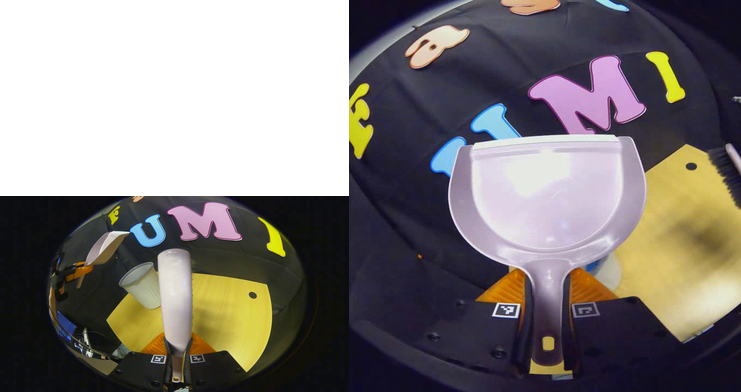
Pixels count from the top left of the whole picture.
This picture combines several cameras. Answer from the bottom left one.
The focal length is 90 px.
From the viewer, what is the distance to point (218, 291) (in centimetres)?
45.8

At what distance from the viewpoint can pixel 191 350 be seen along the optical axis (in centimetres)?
8.0

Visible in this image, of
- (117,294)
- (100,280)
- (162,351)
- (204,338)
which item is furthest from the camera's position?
(117,294)

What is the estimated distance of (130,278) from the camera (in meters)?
0.501

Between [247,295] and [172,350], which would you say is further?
[247,295]

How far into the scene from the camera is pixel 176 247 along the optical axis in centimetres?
49.5

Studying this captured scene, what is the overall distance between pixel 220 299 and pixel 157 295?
34.4 cm

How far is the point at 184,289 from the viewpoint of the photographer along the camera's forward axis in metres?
0.088

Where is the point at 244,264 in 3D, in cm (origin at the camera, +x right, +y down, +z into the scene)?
(39.2, -20.8, 34.8)

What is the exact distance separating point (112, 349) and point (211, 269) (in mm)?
1832

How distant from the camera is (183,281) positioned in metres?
0.087

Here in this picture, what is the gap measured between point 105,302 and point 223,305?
3.367ft

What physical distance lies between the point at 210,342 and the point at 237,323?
155 millimetres

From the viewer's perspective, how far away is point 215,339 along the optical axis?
0.954ft

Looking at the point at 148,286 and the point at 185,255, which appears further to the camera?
the point at 148,286

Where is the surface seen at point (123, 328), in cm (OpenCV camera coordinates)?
(-35.7, 25.2, 48.7)

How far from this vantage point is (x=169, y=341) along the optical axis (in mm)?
100

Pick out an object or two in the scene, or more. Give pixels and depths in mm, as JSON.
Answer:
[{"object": "desktop", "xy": [229, 305], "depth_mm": 379}]
